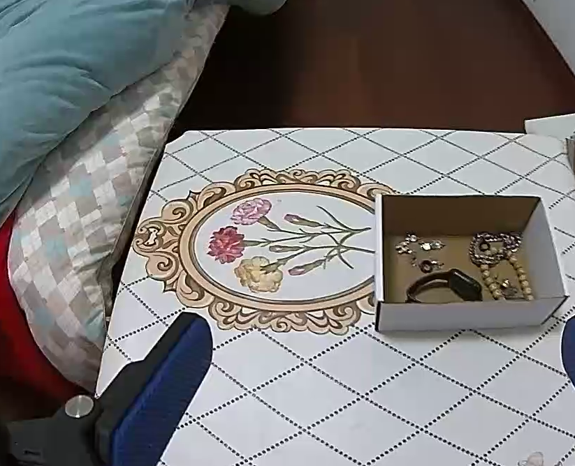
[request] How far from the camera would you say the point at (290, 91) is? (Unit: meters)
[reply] 1.318 meters
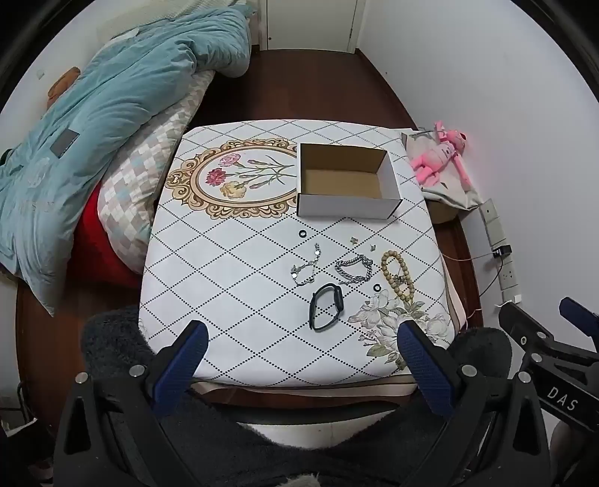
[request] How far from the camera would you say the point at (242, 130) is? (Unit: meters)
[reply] 0.485 meters
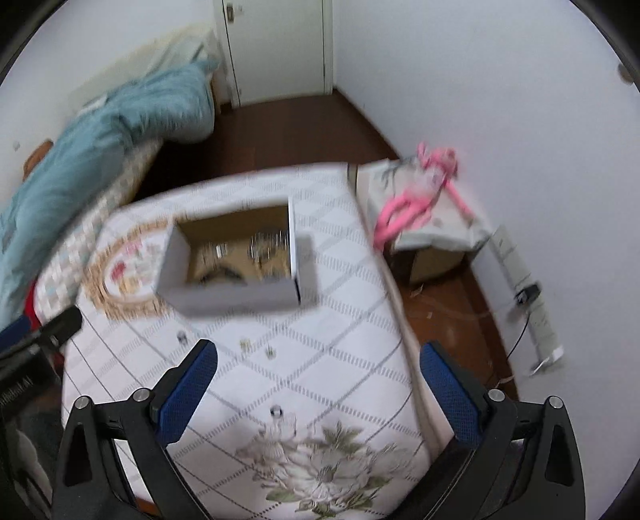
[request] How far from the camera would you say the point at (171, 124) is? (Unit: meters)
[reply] 0.709 meters
